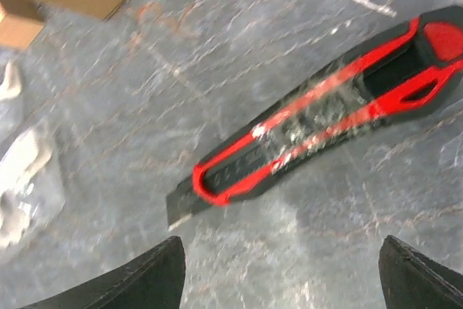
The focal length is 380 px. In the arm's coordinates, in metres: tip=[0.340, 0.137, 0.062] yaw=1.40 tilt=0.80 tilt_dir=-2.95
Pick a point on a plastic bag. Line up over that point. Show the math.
Plastic bag: pixel (11, 206)
Going straight down, the gripper lands at: (316, 219)
Error right in the picture ≈ -0.218 m
Error up in the picture ≈ -0.004 m
Picture right, in the arm's axes = (cos(yaw), sin(yaw)) = (cos(1.40), sin(1.40)) = (0.170, 0.985)
Picture up, in the arm's axes = (-sin(yaw), cos(yaw)) = (-0.985, 0.170)
Move = error right × picture right + error up × picture up = -0.218 × (0.170, 0.985) + (-0.004) × (-0.985, 0.170) = (-0.033, -0.215) m
Target = tip + move = (0.340, 0.137) + (-0.033, -0.215) = (0.307, -0.078) m
Length of the move = √((-0.033)² + (-0.215)²) = 0.218 m
Lined up already (within 0.02 m)? 0.218 ≥ 0.02, so no
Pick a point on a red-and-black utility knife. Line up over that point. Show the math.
Red-and-black utility knife: pixel (389, 81)
Going straight down, the gripper lands at: (316, 219)
Error right in the picture ≈ 0.035 m
Error up in the picture ≈ 0.065 m
Picture right, in the arm's axes = (cos(yaw), sin(yaw)) = (cos(1.40), sin(1.40)) = (0.170, 0.985)
Picture up, in the arm's axes = (-sin(yaw), cos(yaw)) = (-0.985, 0.170)
Move = error right × picture right + error up × picture up = 0.035 × (0.170, 0.985) + 0.065 × (-0.985, 0.170) = (-0.058, 0.046) m
Target = tip + move = (0.340, 0.137) + (-0.058, 0.046) = (0.282, 0.183) m
Length of the move = √((-0.058)² + 0.046²) = 0.074 m
Lined up already (within 0.02 m)? 0.074 ≥ 0.02, so no
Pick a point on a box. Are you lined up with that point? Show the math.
Box: pixel (3, 17)
Going straight down, the gripper lands at: (316, 219)
Error right in the picture ≈ -0.174 m
Error up in the picture ≈ 0.110 m
Picture right, in the arm's axes = (cos(yaw), sin(yaw)) = (cos(1.40), sin(1.40)) = (0.170, 0.985)
Picture up, in the arm's axes = (-sin(yaw), cos(yaw)) = (-0.985, 0.170)
Move = error right × picture right + error up × picture up = -0.174 × (0.170, 0.985) + 0.110 × (-0.985, 0.170) = (-0.138, -0.153) m
Target = tip + move = (0.340, 0.137) + (-0.138, -0.153) = (0.202, -0.016) m
Length of the move = √((-0.138)² + (-0.153)²) = 0.206 m
Lined up (within 0.02 m)? 0.206 ≥ 0.02, so no
